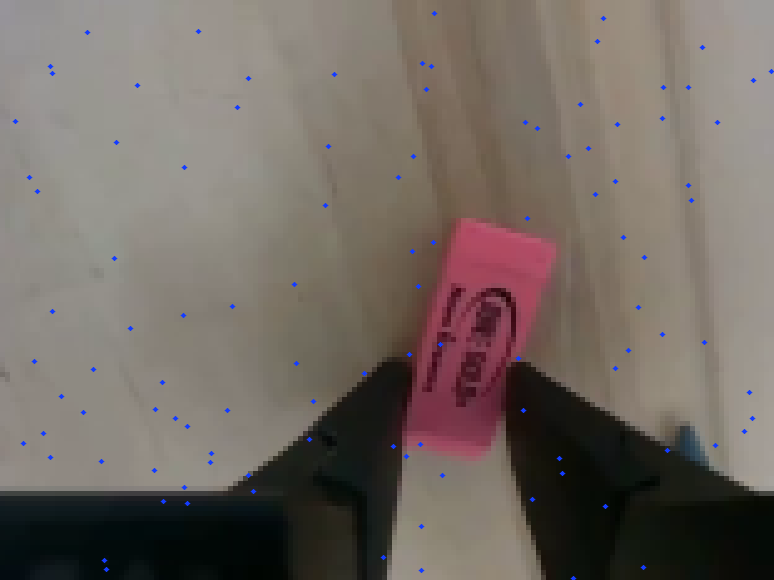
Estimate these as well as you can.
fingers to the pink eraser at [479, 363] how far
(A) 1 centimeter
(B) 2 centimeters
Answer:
B
